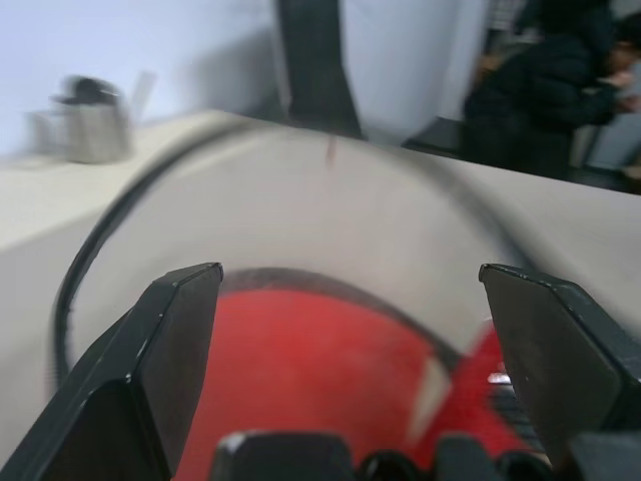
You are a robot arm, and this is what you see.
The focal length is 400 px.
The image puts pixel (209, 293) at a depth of 9.6 centimetres.
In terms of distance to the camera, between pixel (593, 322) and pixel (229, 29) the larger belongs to pixel (229, 29).
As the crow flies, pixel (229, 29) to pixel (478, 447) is 96.7 centimetres.
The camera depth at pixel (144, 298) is 7.3 centimetres.
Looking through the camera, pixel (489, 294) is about 10.2 centimetres away.
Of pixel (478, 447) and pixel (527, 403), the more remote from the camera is pixel (527, 403).
